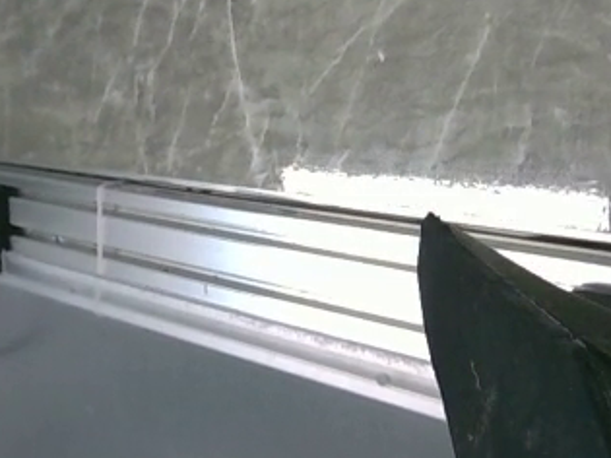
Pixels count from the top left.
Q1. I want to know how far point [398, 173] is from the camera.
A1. Around 37.8 centimetres

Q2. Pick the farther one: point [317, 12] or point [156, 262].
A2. Point [156, 262]

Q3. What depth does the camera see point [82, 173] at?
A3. Around 51.8 centimetres

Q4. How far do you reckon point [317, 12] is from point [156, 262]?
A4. Around 19.6 centimetres

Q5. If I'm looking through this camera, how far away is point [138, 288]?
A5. Around 49.6 centimetres

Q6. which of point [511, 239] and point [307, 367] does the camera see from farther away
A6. Point [307, 367]

